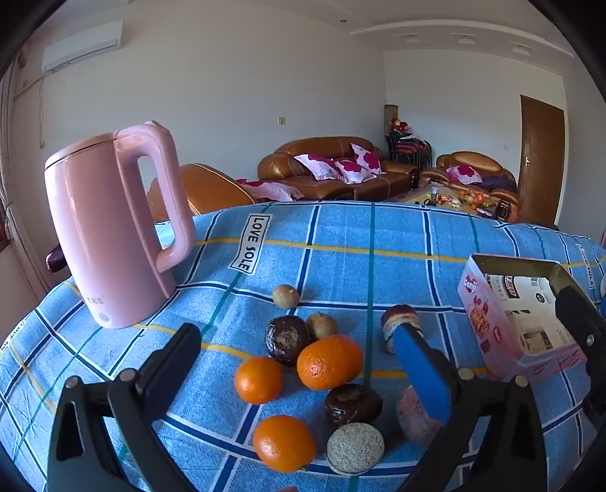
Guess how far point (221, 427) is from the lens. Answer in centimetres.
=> Looks like 12.5 cm.
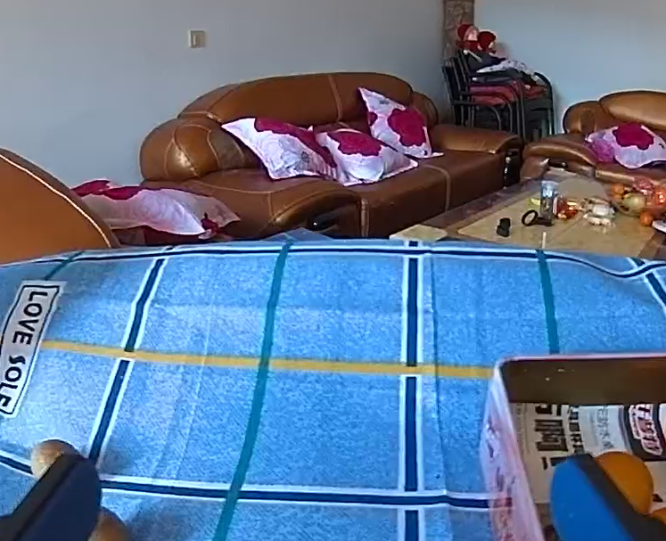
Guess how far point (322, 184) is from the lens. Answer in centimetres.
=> Looks like 208.9 cm.
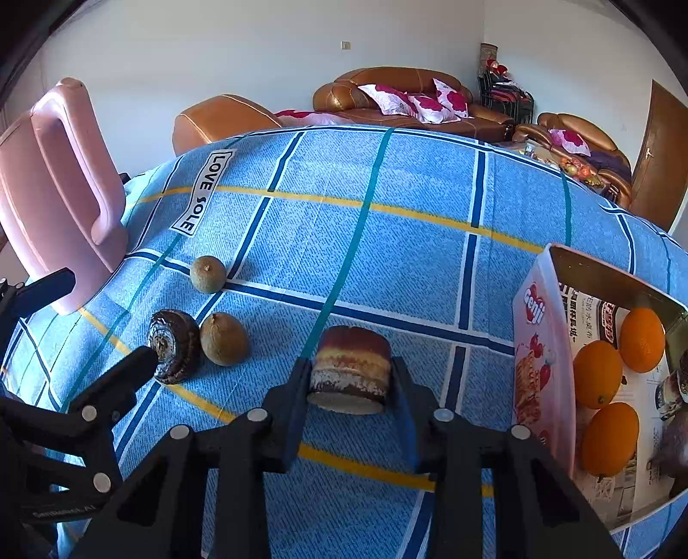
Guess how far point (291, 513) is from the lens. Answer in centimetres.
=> Looks like 8.3 cm.
